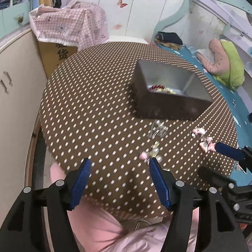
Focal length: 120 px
point-to-point distance the point at [29, 63]–the grey metal tin at pixel [161, 108] (cm) ... 99.8
farther from viewpoint the point at [134, 199] vs the point at [67, 129] ... point at [67, 129]
distance camera to the round brown polka-dot table at pixel [89, 116] (cm) ... 20.0
estimated depth of the point at [29, 63] (cm) ... 59.6
the grey metal tin at pixel [161, 108] camera distance (cm) ... 19.0
nearer to lens (the point at [142, 34] / the point at [119, 162]) ... point at [119, 162]
the point at [54, 86] z distance from camera (cm) ... 22.5
distance from camera to the point at [71, 90] (cm) ... 22.5
